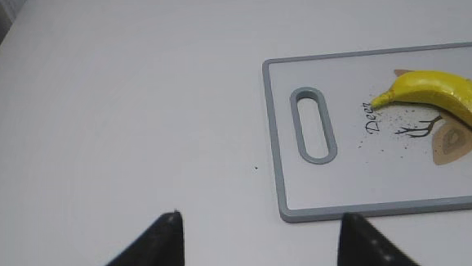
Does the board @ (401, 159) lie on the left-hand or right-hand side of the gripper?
Relative to my fingers, the board @ (401, 159) is on my right.

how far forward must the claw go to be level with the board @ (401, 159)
The board @ (401, 159) lies ahead of the gripper tips, along the gripper axis, by 27.1 cm.

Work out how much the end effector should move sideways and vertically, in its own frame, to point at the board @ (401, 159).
The in-plane displacement from the gripper axis to the board @ (401, 159) amounts to 14.4 cm right and 9.1 cm down.

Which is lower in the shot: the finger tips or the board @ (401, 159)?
In the shot, the finger tips appear lower than the board @ (401, 159).

